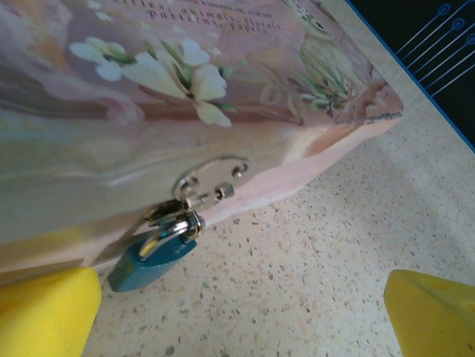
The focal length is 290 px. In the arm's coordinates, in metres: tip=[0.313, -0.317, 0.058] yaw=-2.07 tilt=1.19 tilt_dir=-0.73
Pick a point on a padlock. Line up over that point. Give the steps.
Padlock: pixel (152, 260)
Going straight down, the gripper lands at: (189, 313)
Gap right in the image ≈ -0.028 m
Gap up in the image ≈ 0.005 m
Image right, in the arm's axes = (cos(yaw), sin(yaw)) = (cos(-2.07), sin(-2.07)) = (-0.479, -0.878)
Image up, in the arm's axes = (-sin(yaw), cos(yaw)) = (0.878, -0.479)
Move = gap right × image right + gap up × image up = -0.028 × (-0.479, -0.878) + 0.005 × (0.878, -0.479) = (0.018, 0.022) m
New position = tip + move = (0.313, -0.317) + (0.018, 0.022) = (0.331, -0.295) m
Length of the move = √(0.018² + 0.022²) = 0.028 m
Lined up to begin with (within 0.02 m)? 0.028 ≥ 0.02, so no
